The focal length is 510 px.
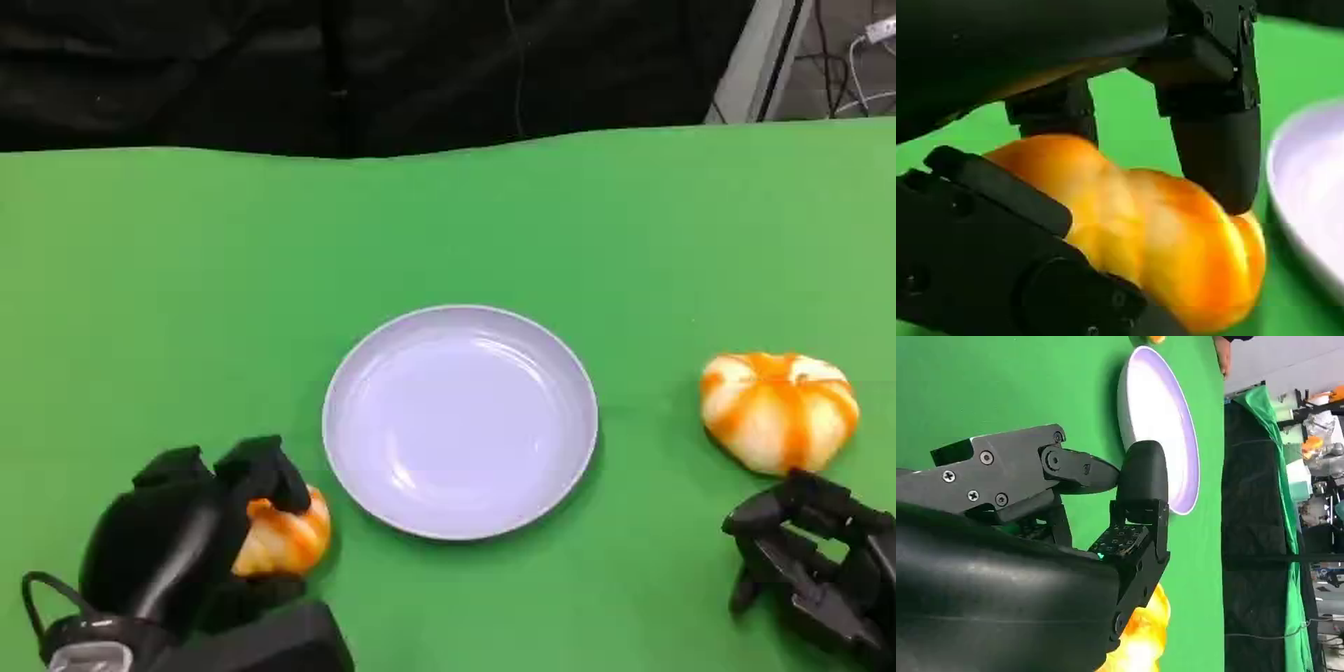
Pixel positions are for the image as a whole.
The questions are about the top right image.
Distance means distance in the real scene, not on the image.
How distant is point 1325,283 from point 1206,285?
0.203 feet

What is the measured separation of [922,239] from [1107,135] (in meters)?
0.21

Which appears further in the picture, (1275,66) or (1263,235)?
(1275,66)

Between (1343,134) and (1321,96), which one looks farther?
(1321,96)

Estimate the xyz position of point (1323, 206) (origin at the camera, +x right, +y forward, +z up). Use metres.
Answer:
(0.093, 0.225, -0.018)

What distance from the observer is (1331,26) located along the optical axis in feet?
2.90

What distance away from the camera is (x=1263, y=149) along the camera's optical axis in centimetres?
27.6

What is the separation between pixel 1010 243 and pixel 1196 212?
0.06 m

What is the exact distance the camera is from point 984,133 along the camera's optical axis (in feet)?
0.92

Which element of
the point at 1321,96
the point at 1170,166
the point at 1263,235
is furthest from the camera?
the point at 1321,96

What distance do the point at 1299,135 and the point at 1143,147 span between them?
82 millimetres

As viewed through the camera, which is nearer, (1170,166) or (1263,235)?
(1263,235)

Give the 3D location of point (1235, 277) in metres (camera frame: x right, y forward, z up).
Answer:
(0.031, 0.133, -0.029)

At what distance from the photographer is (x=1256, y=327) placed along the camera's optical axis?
0.560 feet

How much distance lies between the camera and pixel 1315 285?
188 millimetres

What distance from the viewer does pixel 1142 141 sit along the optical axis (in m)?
0.28

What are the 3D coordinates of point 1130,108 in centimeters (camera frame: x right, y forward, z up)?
(0.7, 31.6, 3.6)

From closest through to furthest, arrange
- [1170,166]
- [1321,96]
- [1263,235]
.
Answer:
[1263,235] → [1170,166] → [1321,96]

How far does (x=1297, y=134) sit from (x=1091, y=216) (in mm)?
159

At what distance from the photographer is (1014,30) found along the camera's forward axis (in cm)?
7.0

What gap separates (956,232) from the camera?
85 millimetres

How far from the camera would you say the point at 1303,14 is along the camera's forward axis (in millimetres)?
896
